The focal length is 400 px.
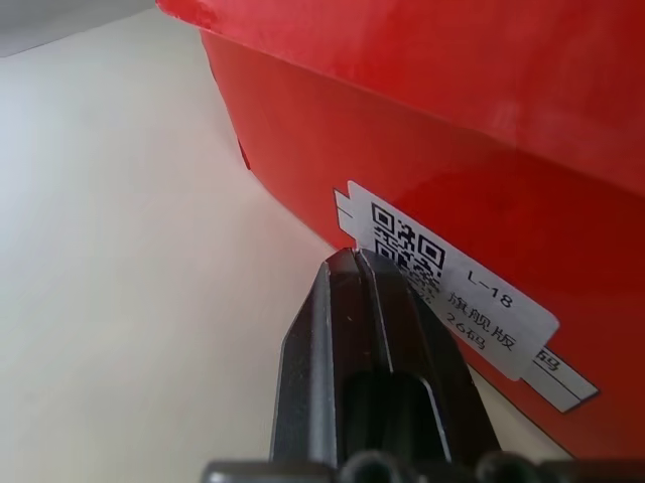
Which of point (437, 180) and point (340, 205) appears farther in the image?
point (340, 205)

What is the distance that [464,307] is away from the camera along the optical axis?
8.4 centimetres

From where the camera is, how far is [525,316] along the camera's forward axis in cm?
7.2

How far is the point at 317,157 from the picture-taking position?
3.74 inches

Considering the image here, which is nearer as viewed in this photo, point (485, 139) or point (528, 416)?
point (485, 139)

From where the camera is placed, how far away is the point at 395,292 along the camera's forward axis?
7.7 cm

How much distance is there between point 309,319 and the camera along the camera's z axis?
72mm

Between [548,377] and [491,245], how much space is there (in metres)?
0.033

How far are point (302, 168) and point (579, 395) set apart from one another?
79 mm

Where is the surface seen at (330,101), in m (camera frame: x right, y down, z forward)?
(0.001, -0.028, 0.078)

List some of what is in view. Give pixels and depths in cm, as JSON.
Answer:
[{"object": "white QR label", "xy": [474, 303], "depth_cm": 8.1}]

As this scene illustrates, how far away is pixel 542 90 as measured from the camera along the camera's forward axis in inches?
1.94

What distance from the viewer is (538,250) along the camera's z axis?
0.061 m

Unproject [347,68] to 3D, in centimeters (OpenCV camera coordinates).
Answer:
(0.4, -2.7, 6.2)

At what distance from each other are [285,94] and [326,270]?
41 mm

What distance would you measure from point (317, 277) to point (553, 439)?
0.067 m

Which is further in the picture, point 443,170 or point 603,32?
point 443,170

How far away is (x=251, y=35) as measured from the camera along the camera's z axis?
0.077m
